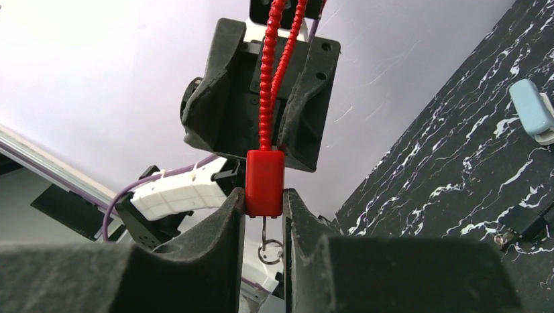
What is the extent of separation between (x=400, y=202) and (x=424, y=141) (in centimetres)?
16.0

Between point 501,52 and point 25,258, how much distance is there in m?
0.786

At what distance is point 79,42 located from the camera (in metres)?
0.698

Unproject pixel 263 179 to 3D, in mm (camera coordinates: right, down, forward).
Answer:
(-6, 11, 135)

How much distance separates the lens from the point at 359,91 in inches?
29.69

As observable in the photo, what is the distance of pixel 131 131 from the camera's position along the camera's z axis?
75.4 centimetres

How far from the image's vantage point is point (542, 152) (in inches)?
15.35

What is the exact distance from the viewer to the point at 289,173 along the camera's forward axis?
80.4 cm

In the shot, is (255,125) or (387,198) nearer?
(255,125)

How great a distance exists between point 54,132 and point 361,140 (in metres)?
0.803

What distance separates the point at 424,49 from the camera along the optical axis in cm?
73.4

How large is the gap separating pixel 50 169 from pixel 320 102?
2.625 feet

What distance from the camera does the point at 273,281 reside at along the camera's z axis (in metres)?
0.481

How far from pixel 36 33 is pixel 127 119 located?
0.905 ft

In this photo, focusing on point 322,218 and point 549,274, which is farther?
point 322,218

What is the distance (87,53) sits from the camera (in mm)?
704

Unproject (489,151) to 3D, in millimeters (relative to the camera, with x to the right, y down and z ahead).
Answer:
(348, -8, 466)

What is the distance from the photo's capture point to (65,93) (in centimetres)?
72.5

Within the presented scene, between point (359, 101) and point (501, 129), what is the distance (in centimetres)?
34.1

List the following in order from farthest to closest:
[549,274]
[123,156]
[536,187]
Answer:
[123,156], [536,187], [549,274]

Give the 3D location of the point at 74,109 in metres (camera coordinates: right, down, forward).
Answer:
(-0.513, -0.119, 0.735)

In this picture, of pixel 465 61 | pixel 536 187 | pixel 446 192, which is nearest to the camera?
pixel 536 187

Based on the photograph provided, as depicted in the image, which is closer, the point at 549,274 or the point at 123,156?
the point at 549,274
